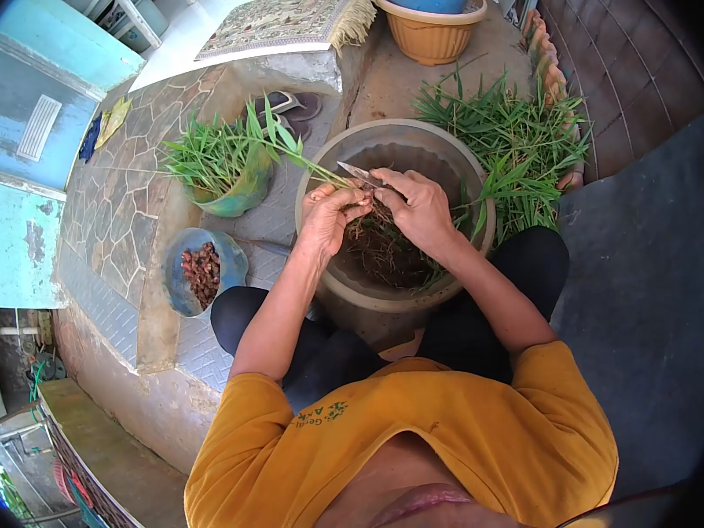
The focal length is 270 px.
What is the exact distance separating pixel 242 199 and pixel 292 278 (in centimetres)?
39.1

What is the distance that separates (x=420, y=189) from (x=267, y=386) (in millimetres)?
315

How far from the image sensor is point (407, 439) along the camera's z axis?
20.5 cm

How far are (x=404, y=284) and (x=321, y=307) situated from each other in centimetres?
25.8

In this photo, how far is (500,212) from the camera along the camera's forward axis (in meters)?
0.687

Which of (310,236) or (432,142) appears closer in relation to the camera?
(310,236)

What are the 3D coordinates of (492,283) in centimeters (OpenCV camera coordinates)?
(17.9, 2.5, 31.0)

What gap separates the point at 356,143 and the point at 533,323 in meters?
0.492

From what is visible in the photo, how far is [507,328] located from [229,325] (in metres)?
0.401

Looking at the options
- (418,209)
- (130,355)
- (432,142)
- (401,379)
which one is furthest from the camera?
(130,355)

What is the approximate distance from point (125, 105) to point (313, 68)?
3.054 ft

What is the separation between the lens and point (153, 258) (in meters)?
0.611

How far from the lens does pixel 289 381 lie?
0.412 metres

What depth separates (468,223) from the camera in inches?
20.55

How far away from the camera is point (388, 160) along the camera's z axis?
63.2 cm

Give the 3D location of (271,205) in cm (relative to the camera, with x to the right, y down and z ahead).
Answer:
(-22.5, -16.6, 72.7)

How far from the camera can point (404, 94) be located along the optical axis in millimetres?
787

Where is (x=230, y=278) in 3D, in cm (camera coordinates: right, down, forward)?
(-28.7, 3.4, 59.3)

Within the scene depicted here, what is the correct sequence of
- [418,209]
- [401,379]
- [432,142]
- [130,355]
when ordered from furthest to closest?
[130,355], [432,142], [418,209], [401,379]

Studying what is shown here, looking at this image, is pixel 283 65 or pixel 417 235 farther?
pixel 283 65

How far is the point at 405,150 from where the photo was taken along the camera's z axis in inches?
23.33

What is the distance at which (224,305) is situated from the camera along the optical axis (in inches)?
15.20

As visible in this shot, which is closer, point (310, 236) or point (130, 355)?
point (310, 236)
